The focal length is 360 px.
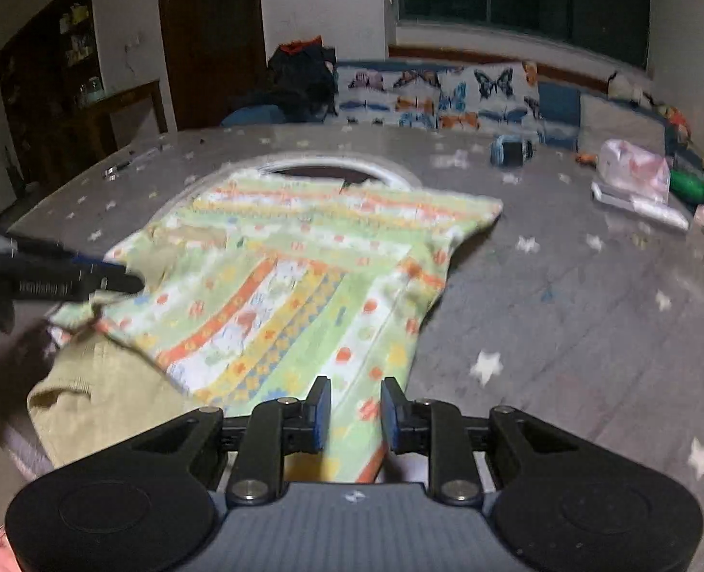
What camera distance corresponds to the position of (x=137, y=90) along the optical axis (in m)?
2.04

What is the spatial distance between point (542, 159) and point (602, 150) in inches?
4.43

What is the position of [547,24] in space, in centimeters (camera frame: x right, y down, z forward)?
(150.0, -204.7, 189.6)

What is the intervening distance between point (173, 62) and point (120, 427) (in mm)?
2954

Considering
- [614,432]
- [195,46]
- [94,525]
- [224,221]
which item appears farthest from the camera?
[195,46]

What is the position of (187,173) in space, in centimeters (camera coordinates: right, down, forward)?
(-25.2, -17.4, 48.9)

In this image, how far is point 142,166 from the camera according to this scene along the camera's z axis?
56.6 centimetres

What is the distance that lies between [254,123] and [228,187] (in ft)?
4.06

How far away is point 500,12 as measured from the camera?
6.431 ft

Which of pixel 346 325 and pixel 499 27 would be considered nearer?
pixel 346 325

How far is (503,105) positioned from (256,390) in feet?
6.51

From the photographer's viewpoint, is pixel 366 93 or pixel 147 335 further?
pixel 366 93

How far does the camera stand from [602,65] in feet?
5.84

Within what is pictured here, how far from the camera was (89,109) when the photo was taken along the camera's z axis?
1682 millimetres

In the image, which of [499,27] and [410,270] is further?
[499,27]

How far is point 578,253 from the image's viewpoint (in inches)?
11.43

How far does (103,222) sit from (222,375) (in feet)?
1.17

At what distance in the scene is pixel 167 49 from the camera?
2040mm

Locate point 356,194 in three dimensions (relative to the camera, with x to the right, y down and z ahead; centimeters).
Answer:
(0.5, -10.1, 38.5)

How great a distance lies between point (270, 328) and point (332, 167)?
0.32 m

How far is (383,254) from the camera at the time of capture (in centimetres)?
28.8

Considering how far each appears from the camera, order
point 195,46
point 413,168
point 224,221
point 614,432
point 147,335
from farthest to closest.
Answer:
point 195,46, point 413,168, point 224,221, point 147,335, point 614,432

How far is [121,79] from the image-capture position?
2.22m
